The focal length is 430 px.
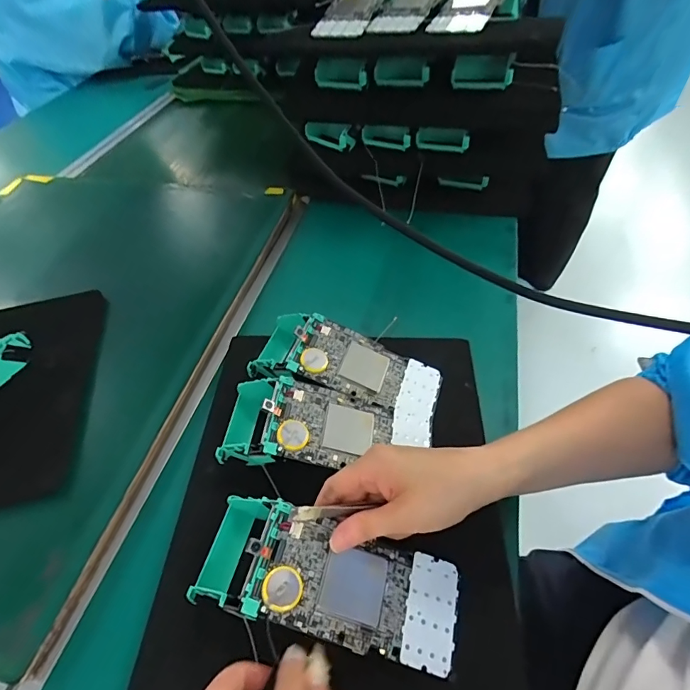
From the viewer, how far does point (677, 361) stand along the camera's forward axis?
327mm

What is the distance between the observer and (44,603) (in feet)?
0.992

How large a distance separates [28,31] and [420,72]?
43.16 inches

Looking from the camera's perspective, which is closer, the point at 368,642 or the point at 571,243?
the point at 368,642

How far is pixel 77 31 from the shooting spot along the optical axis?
1055 millimetres

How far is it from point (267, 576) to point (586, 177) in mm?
1341

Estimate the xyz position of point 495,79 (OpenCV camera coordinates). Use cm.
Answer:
(18.8, -33.0, 53.8)

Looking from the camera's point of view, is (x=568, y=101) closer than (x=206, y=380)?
No

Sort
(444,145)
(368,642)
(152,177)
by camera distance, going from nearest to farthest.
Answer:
(368,642), (444,145), (152,177)

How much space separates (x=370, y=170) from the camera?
60.5 cm

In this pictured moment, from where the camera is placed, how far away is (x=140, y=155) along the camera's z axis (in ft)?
3.759

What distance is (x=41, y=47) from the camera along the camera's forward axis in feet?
3.536

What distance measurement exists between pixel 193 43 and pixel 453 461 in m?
1.106

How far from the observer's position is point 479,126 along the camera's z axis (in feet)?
1.710

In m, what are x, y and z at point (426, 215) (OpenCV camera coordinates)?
(0.116, -0.183, 0.609)

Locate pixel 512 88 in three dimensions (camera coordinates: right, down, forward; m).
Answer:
(0.198, -0.304, 0.512)

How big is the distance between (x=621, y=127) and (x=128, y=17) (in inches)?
49.10

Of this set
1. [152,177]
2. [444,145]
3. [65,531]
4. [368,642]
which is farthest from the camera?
[152,177]

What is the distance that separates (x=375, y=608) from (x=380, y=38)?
0.572 metres

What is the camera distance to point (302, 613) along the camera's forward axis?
0.264 m

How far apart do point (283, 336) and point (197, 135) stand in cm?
86.1

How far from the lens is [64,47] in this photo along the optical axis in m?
1.084

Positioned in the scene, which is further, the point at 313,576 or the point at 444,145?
the point at 444,145
